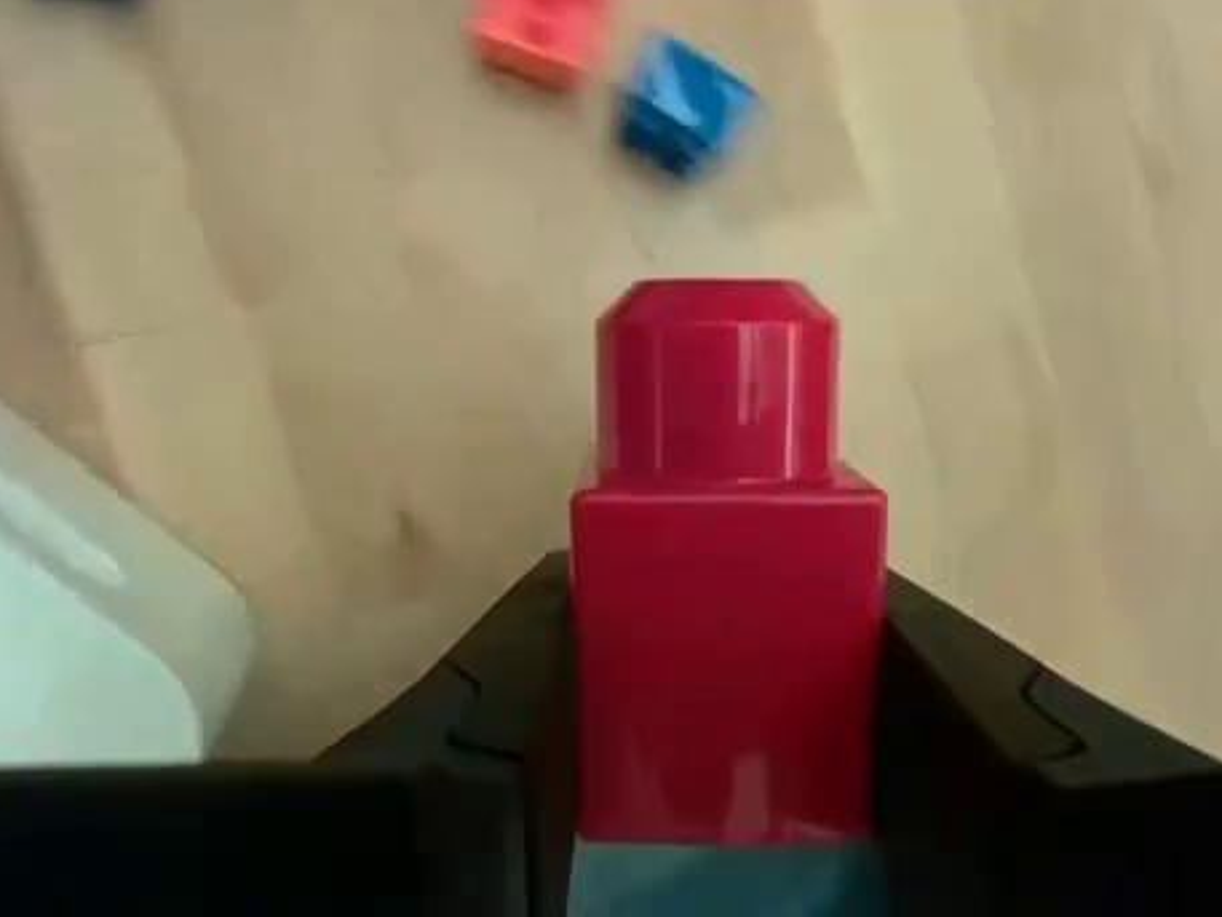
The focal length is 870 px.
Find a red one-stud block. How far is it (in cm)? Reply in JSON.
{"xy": [728, 528], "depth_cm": 8.2}
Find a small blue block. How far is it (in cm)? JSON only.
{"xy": [688, 102], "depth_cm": 23.6}
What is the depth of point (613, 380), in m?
0.086
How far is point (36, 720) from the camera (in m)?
0.173
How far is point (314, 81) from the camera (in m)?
0.246
